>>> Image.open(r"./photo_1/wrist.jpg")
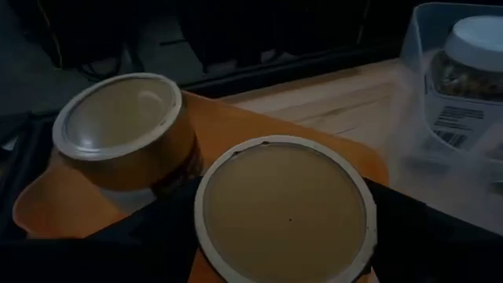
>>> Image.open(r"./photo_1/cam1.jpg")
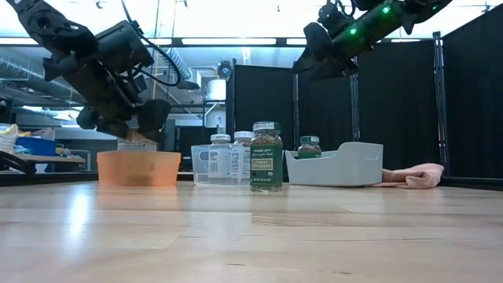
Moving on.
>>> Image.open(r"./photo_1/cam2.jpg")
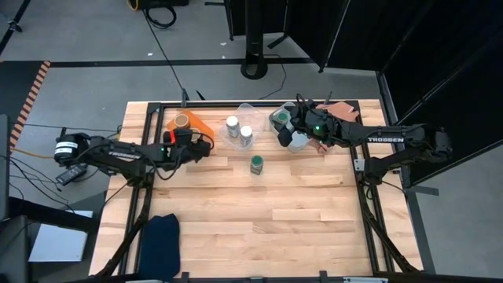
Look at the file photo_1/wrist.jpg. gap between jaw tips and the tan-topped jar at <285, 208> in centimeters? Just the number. 2.7
